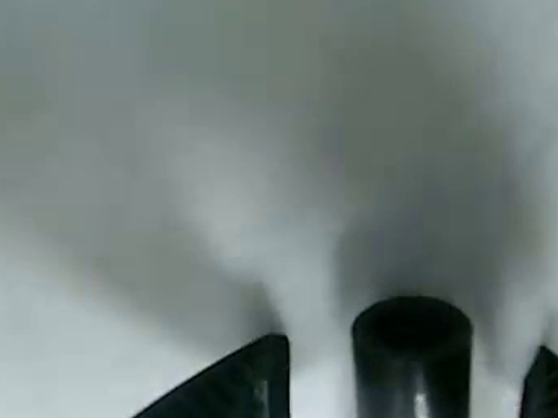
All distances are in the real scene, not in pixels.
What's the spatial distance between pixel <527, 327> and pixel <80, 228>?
about 2.8 inches
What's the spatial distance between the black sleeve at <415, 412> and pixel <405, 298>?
about 0.7 inches
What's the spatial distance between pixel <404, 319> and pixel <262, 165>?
about 1.2 inches
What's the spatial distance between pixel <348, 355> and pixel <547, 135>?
about 1.8 inches
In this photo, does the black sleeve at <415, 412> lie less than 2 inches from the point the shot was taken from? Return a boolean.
false
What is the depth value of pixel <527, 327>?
about 4.5 inches
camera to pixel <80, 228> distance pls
about 4.4 inches
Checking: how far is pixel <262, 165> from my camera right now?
about 4.2 inches
